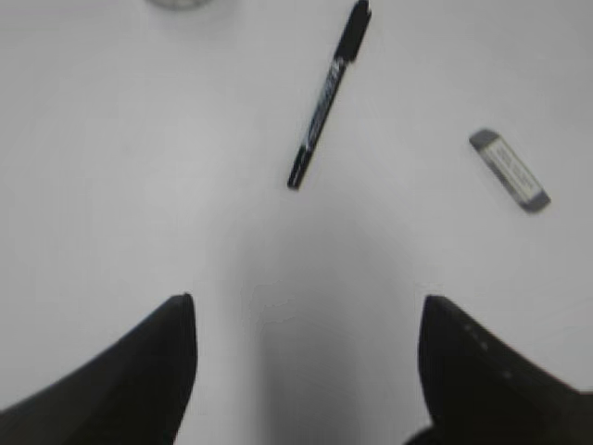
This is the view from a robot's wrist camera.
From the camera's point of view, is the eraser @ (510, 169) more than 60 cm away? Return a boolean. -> False
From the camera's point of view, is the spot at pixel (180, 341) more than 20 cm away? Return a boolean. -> False
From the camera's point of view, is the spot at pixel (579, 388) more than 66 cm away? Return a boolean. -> False
